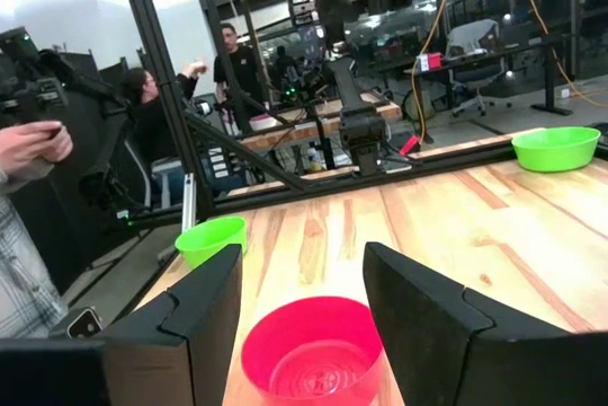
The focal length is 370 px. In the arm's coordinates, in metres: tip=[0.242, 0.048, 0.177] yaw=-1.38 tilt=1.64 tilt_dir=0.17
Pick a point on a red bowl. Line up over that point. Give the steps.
Red bowl: pixel (313, 359)
Where the gripper would land: below the picture
Gap right in the picture: about -0.032 m
Gap up in the picture: about 0.189 m
Picture right, in the arm's axes = (cos(yaw), sin(yaw)) = (cos(-1.38), sin(-1.38)) = (0.190, -0.982)
Picture up, in the arm's axes = (-sin(yaw), cos(yaw)) = (0.982, 0.190)
Move = gap right * picture right + gap up * picture up = -0.032 * (0.190, -0.982) + 0.189 * (0.982, 0.190) = (0.180, 0.067) m
Target = tip + move = (0.242, 0.048) + (0.180, 0.067) = (0.422, 0.115) m
Distance to move = sqrt(0.180^2 + 0.067^2) = 0.192 m
Lined up to begin with (within 0.02 m)? 0.192 >= 0.02, so no
